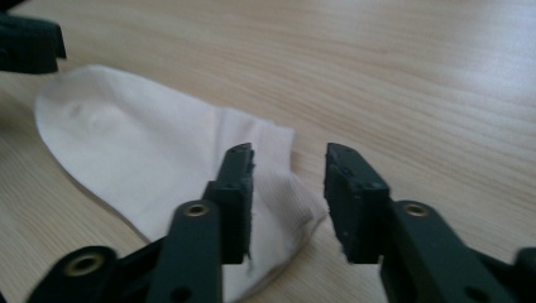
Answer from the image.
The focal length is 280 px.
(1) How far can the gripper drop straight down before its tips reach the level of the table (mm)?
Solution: 38 millimetres.
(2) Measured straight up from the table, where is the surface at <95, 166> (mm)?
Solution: 0 millimetres.
